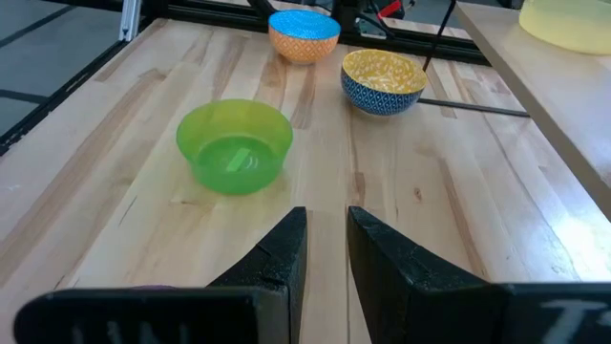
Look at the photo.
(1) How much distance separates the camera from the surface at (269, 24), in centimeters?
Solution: Roughly 49.0cm.
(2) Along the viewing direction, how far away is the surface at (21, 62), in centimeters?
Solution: Roughly 189.3cm.
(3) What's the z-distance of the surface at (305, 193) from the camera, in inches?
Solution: Roughly 13.1in.
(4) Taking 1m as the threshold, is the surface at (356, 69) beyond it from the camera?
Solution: No.
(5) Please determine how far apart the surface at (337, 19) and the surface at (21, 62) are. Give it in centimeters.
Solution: Roughly 225.4cm.
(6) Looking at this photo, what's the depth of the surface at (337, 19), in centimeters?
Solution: Roughly 58.2cm.
